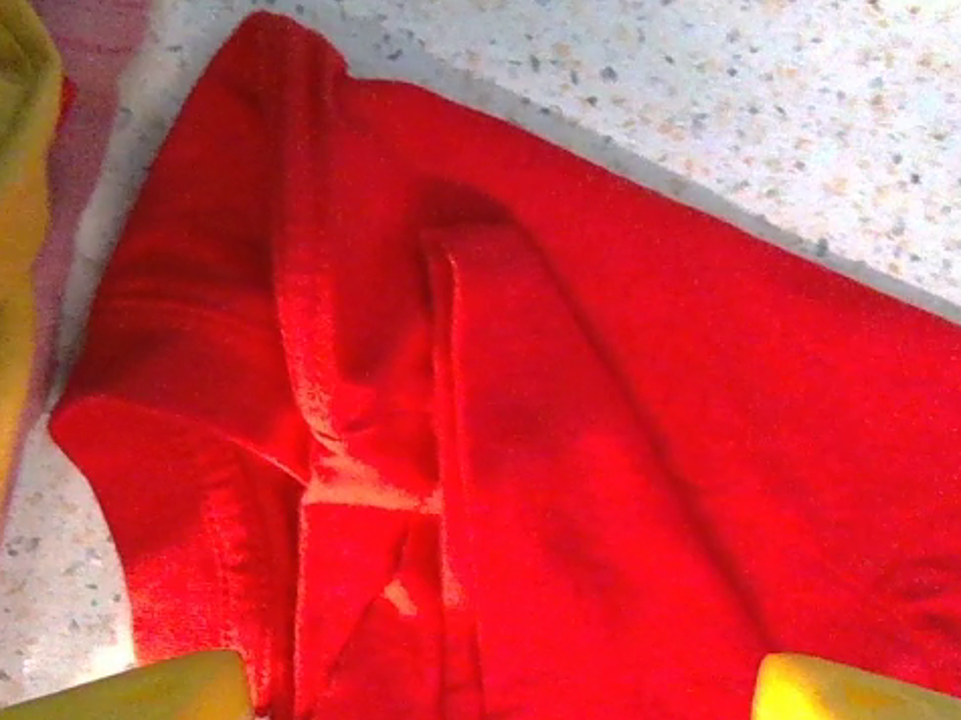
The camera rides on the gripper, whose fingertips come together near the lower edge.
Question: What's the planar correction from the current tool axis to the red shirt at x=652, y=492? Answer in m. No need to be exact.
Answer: right: 0.04, down: 0.03

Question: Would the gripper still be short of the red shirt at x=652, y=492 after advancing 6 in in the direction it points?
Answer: No

